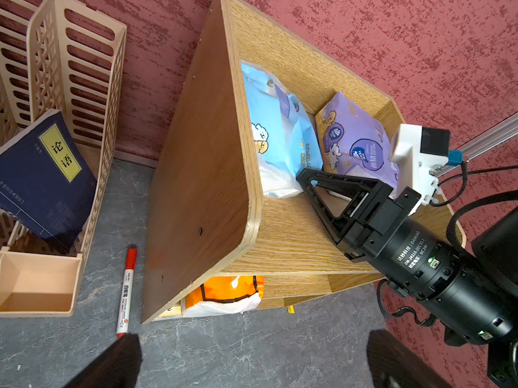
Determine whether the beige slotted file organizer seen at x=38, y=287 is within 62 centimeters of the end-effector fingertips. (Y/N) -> Y
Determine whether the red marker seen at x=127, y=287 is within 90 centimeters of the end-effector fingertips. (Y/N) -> Y
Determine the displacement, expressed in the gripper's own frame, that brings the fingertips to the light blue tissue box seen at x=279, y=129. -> right by 2.6 centimeters, up by 4.3 centimeters, forward by 19.5 centimeters
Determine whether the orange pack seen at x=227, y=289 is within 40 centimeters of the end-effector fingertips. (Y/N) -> Y
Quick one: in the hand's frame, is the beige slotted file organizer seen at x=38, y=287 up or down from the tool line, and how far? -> down by 18.4 centimeters
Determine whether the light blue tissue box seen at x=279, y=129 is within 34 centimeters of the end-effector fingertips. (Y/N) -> Y
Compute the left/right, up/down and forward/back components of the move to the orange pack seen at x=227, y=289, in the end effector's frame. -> left by 3.2 centimeters, down by 12.1 centimeters, forward by 15.1 centimeters
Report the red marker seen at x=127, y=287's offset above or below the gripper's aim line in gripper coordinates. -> down by 22.4 centimeters
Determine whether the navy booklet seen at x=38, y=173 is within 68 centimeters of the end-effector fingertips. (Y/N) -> Y
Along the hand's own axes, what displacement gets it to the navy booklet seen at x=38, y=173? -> left by 30.3 centimeters, down by 2.3 centimeters, forward by 25.8 centimeters
